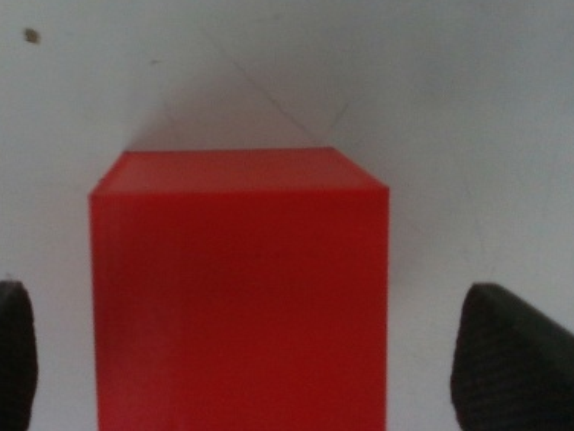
Aiming the tool tip at the red cube located at (237, 285) without moving forward requires 0 centimetres to the left and 1 centimetre up.
The range from the camera to the red cube located at (237, 285) is 12 centimetres.
